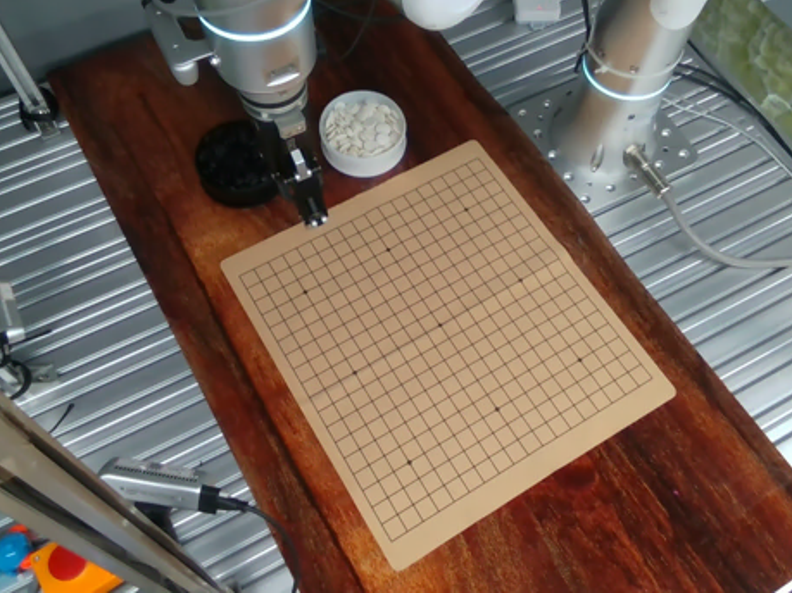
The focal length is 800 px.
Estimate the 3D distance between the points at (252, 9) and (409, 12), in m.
0.129
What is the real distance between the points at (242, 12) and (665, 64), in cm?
59.7
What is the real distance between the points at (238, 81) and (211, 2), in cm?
9.4
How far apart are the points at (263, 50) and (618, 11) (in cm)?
49.4
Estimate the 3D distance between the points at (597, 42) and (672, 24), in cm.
10.7
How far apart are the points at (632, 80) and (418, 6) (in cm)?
50.6
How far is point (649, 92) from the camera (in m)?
1.068
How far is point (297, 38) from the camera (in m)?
0.706
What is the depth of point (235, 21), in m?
0.660
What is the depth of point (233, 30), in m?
0.670
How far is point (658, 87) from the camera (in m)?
1.067
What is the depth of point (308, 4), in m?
0.707
